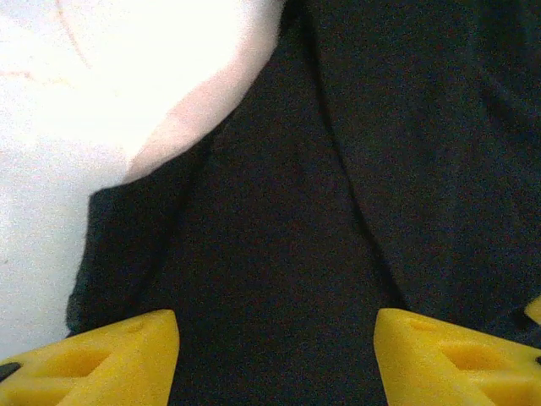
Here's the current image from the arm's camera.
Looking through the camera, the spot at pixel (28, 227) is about 88 mm away.
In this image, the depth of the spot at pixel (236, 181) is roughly 123 mm.
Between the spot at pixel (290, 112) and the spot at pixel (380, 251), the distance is 80 mm.
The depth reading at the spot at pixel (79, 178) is 94 mm.
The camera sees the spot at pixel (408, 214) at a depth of 169 mm.
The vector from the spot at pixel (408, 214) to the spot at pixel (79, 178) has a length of 147 mm.
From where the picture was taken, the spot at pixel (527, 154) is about 219 mm away.
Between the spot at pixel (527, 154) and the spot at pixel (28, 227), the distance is 273 mm.
